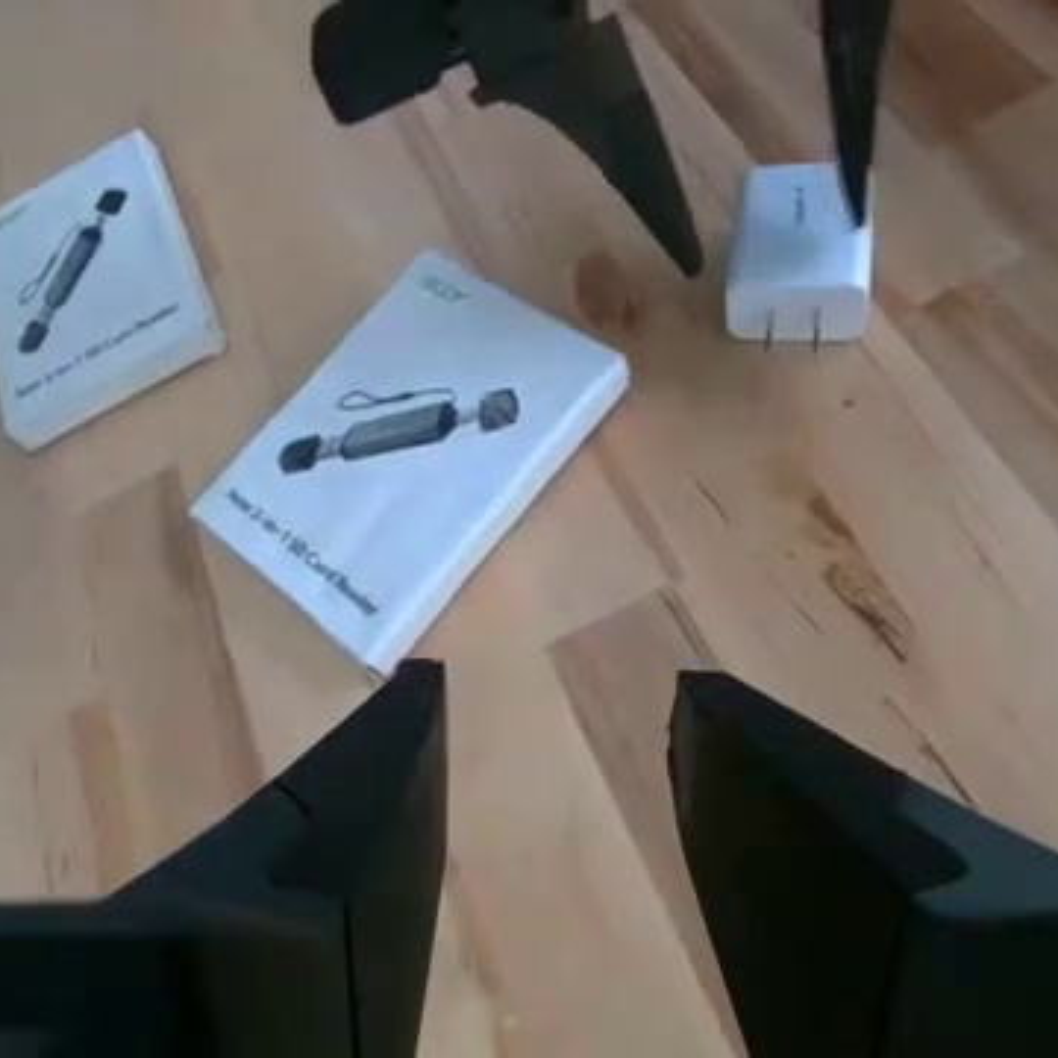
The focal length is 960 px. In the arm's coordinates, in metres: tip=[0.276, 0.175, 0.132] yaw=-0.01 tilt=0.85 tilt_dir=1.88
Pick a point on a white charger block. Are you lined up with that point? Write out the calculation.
White charger block: pixel (797, 298)
Spot straight below the gripper: (723, 846)
Gap right in the image ~ 0.037 m
Gap up in the image ~ 0.142 m
Image right, in the arm's axes = (cos(yaw), sin(yaw)) = (cos(-0.01), sin(-0.01)) = (1.000, -0.010)
Image up, in the arm's axes = (-sin(yaw), cos(yaw)) = (0.010, 1.000)
Move = gap right * image right + gap up * image up = 0.037 * (1.000, -0.010) + 0.142 * (0.010, 1.000) = (0.038, 0.142) m
New position = tip + move = (0.276, 0.175) + (0.038, 0.142) = (0.314, 0.317) m
Distance to move = sqrt(0.038**2 + 0.142**2) = 0.147 m
Lined up (within 0.02 m)? 0.147 >= 0.02, so no
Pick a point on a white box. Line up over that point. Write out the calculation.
White box: pixel (92, 289)
Spot straight below the gripper: (723, 846)
Gap right in the image ~ -0.208 m
Gap up in the image ~ 0.202 m
Image right, in the arm's axes = (cos(yaw), sin(yaw)) = (cos(-0.01), sin(-0.01)) = (1.000, -0.010)
Image up, in the arm's axes = (-sin(yaw), cos(yaw)) = (0.010, 1.000)
Move = gap right * image right + gap up * image up = -0.208 * (1.000, -0.010) + 0.202 * (0.010, 1.000) = (-0.206, 0.204) m
New position = tip + move = (0.276, 0.175) + (-0.206, 0.204) = (0.070, 0.379) m
Distance to move = sqrt((-0.206)**2 + 0.204**2) = 0.290 m
Lined up to begin with (within 0.02 m)? 0.290 >= 0.02, so no
